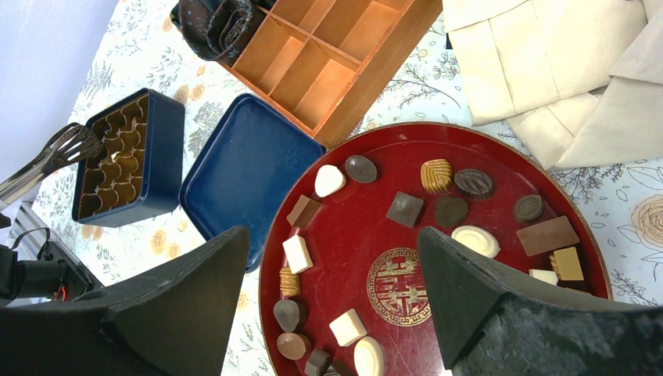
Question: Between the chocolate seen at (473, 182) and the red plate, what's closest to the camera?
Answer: the chocolate

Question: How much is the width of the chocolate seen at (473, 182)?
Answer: 34 mm

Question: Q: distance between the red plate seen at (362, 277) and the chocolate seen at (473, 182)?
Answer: 137 mm

